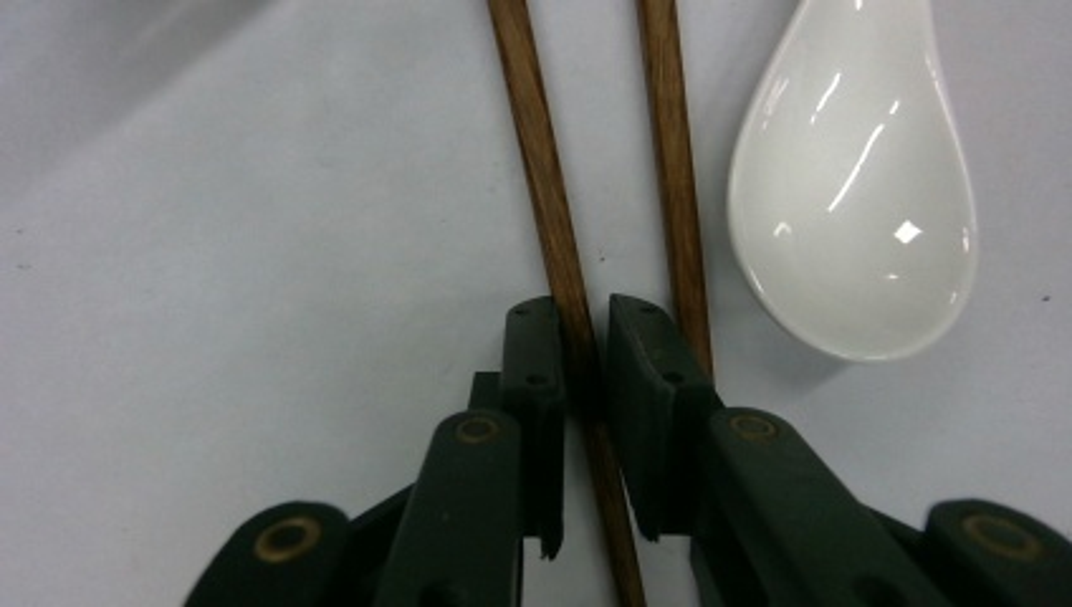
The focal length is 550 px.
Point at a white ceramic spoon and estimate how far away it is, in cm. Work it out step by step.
Location: (850, 190)
Opposite edges: (731, 179), (967, 179)
Size in the image = 967 - 731 = 236 px
True size ≈ 4.1 cm
Distance = focal length × true size / size in the image = 550 × 4.1 / 236 = 9.6 cm
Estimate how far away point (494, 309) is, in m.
0.108
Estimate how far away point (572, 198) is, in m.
0.106
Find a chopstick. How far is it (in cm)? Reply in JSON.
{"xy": [511, 49], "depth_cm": 10.3}
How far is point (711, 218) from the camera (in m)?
0.107
